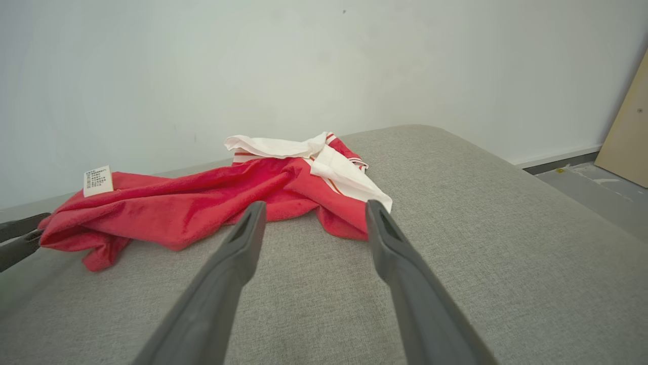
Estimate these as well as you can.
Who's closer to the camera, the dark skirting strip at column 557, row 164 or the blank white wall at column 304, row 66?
the blank white wall
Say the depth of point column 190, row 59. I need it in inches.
roughly 19.2 inches
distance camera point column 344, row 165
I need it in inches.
roughly 10.2 inches
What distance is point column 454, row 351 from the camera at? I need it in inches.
roughly 2.1 inches
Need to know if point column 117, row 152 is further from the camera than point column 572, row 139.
nope
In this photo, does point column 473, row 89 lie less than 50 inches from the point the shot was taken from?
yep
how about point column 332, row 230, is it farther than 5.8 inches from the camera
yep
